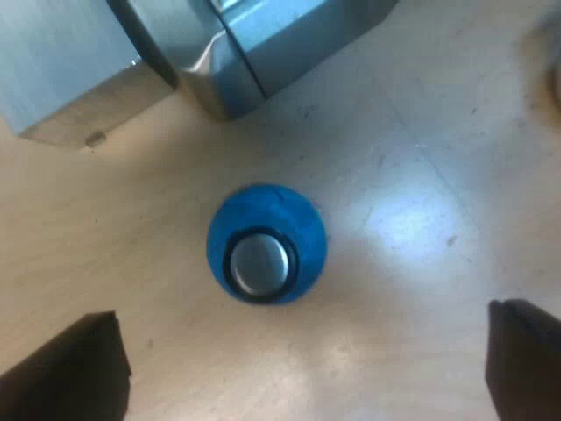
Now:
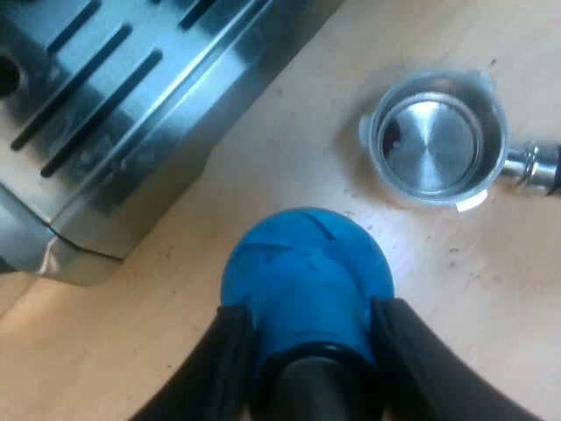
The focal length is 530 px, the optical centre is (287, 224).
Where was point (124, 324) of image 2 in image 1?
[239, 176]
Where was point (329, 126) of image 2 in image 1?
[527, 18]
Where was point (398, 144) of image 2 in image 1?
out of view
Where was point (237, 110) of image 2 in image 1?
out of view
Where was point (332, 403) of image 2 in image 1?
moved
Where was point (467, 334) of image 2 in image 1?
out of view
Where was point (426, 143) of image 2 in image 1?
out of view
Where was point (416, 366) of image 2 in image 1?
on the gripper
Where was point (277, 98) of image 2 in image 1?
out of view
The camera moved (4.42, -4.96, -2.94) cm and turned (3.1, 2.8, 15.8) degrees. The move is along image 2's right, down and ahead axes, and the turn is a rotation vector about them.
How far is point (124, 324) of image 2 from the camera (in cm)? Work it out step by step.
Match in image 1: (239, 176)
Lens distortion: small
Corrected for the turn = (239, 176) rotated by (-3.1, -2.8, -15.8) degrees = (206, 223)
Disparity in y = 223 - 324 = -101 px
Pixels from centre = 223 - 224 = -1 px
Depth = (focal length * move down - pixels from centre * move ahead) / disparity = (530 * (-4.96) - (-1) * (-2.94)) / (-101) = (-2628.8 - 2.94) / (-101) = -2631.74 / (-101) = 26.1 cm
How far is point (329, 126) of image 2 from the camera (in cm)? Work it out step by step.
Match in image 1: (527, 18)
Lens distortion: small
Corrected for the turn = (527, 18) rotated by (-3.1, -2.8, -15.8) degrees = (434, 2)
Disparity in y = 2 - 126 = -124 px
Pixels from centre = 2 - 224 = -222 px
Depth = (focal length * move down - pixels from centre * move ahead) / disparity = (530 * (-4.96) - (-222) * (-2.94)) / (-124) = (-2628.8 - 652.68) / (-124) = -3281.48 / (-124) = 26.5 cm
